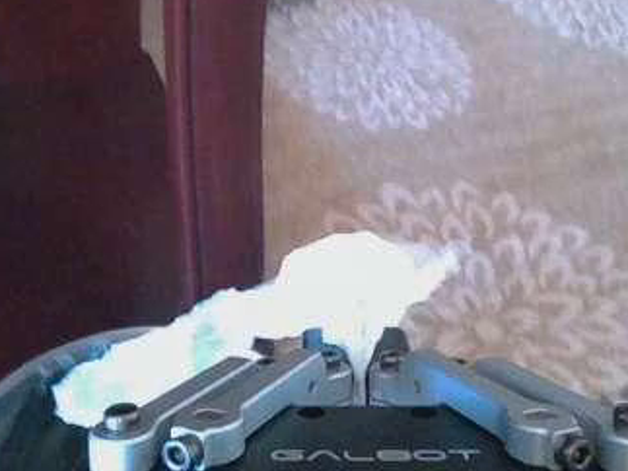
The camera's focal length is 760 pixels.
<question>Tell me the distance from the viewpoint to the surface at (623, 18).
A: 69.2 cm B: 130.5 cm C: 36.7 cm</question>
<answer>B</answer>
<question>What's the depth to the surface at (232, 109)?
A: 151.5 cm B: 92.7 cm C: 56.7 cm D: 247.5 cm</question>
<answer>C</answer>
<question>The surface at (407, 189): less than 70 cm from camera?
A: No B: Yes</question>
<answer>A</answer>
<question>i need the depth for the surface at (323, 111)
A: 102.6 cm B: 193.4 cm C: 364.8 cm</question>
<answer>A</answer>
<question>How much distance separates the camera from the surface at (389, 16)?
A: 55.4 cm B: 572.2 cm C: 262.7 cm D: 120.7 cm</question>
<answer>D</answer>
